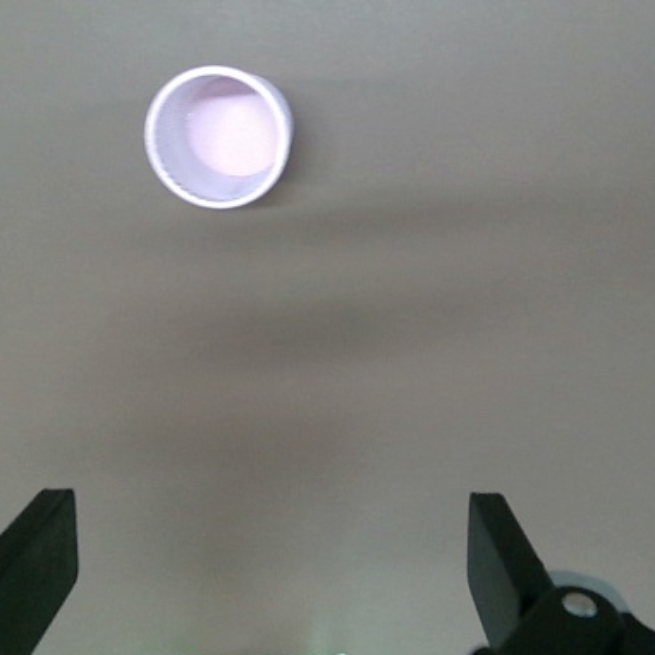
Query: how much further forward from fingertips to the pink cup located at (217, 136)
A. 36 cm
B. 58 cm
Result: A
Query: For the pink cup located at (217, 136), what's the left/right correction for the gripper?
A. left 7 cm
B. right 7 cm
Result: A
